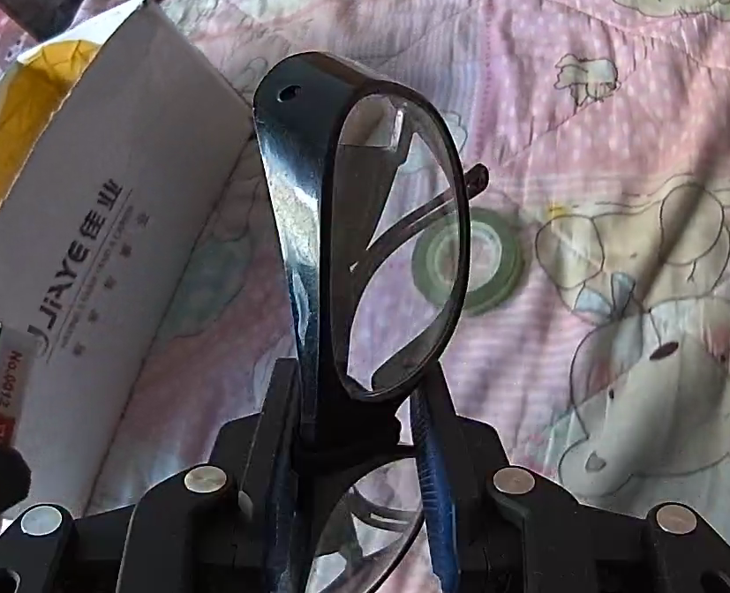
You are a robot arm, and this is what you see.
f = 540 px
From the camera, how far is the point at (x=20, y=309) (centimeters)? 23.8 cm
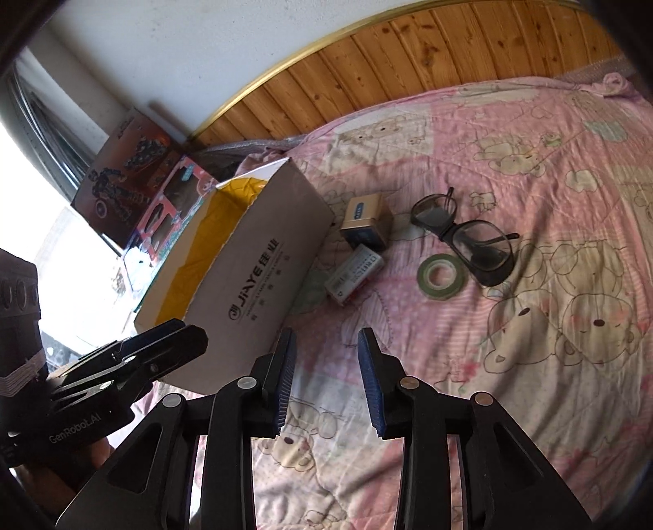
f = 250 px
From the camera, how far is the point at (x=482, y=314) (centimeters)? 18.9 cm
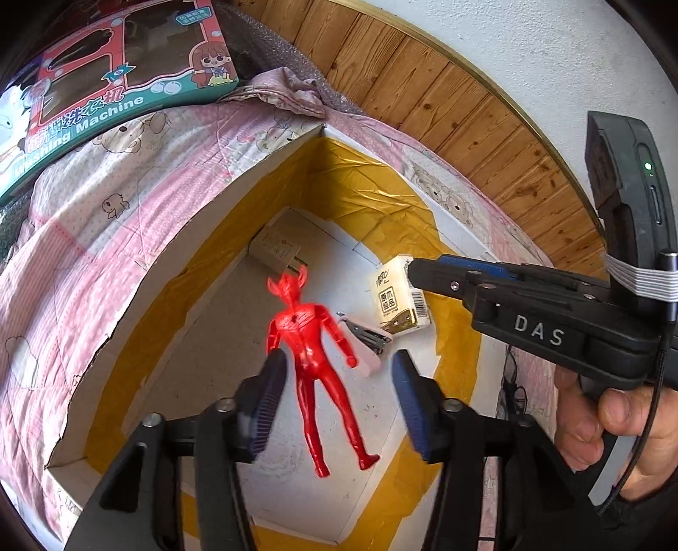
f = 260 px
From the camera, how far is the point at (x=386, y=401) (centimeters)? 24.8 cm
